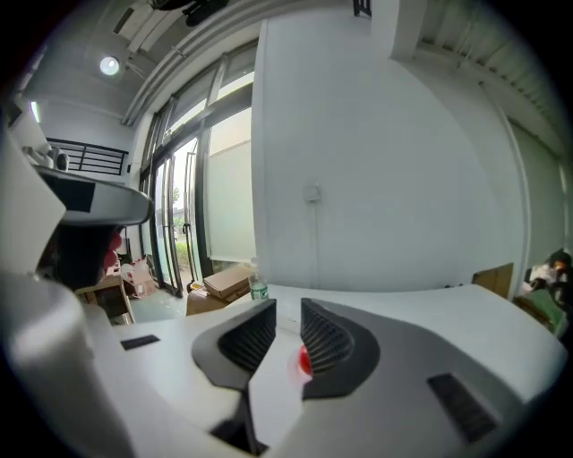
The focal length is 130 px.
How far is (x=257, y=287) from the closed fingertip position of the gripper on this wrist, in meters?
0.372

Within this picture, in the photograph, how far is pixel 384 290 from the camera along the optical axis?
591 mm

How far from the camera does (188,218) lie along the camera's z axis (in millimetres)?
1474

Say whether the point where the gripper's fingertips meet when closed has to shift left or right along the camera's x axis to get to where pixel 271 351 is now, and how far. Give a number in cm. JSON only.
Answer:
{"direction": "left", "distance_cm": 3.7}

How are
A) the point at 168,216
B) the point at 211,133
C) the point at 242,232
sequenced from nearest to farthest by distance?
the point at 242,232 < the point at 211,133 < the point at 168,216

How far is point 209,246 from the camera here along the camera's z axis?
1426mm

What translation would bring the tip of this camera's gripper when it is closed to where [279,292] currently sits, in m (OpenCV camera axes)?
(-0.035, 0.268, 0.543)

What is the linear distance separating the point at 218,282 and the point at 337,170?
0.872m

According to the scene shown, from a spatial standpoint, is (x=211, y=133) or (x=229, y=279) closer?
(x=229, y=279)

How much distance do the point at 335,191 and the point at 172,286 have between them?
2534 millimetres

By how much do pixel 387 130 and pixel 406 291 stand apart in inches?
34.46

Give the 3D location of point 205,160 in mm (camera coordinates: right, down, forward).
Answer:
(-982, -825, 1365)

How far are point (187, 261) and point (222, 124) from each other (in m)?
1.810

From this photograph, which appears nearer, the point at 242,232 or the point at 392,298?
the point at 392,298

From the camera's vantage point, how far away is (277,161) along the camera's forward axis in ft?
2.482

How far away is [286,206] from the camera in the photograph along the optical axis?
75.3 cm

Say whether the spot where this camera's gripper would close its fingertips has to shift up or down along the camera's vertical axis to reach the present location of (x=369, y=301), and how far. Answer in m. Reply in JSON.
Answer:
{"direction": "down", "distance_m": 0.245}

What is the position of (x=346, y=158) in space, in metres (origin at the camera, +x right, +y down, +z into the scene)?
(0.308, -0.372, 0.629)

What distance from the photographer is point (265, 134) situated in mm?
770

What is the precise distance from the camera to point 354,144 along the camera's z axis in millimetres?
610

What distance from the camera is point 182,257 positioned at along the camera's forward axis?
158.9 cm

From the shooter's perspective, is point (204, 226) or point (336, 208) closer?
point (336, 208)

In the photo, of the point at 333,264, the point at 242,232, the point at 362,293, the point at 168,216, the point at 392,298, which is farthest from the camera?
the point at 168,216

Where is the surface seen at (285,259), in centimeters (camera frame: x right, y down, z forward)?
(-1.6, 17.6, 77.5)

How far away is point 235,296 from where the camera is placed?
0.628 metres

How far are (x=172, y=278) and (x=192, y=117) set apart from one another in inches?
94.35

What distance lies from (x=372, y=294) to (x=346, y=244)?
0.887 ft
